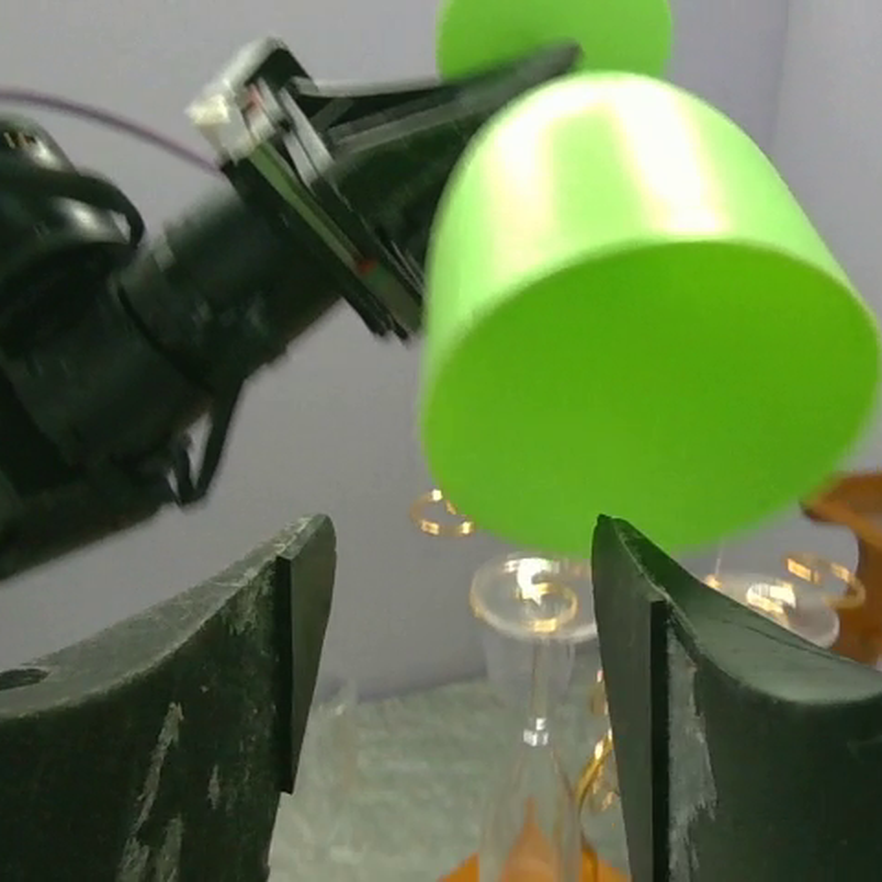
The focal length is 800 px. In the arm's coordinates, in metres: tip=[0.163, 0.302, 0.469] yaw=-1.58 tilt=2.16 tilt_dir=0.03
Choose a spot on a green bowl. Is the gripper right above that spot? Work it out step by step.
Green bowl: pixel (645, 322)
Where the gripper would land: (463, 537)
Gap right in the image ≈ 0.028 m
Gap up in the image ≈ -0.008 m (measured in the arm's xy plane; from this camera angle, the point appears above the landing spot)
Image right, in the arm's axes = (cos(yaw), sin(yaw)) = (cos(-1.58), sin(-1.58)) = (-0.009, -1.000)
Image up, in the arm's axes = (-sin(yaw), cos(yaw)) = (1.000, -0.009)
Move = gap right · image right + gap up · image up = 0.028 · (-0.009, -1.000) + (-0.008) · (1.000, -0.009) = (-0.008, -0.028) m
New position = tip + move = (0.163, 0.302) + (-0.008, -0.028) = (0.155, 0.274) m
Distance to move = √((-0.008)² + (-0.028)²) = 0.029 m
Lined up (within 0.02 m)? 0.029 ≥ 0.02, so no
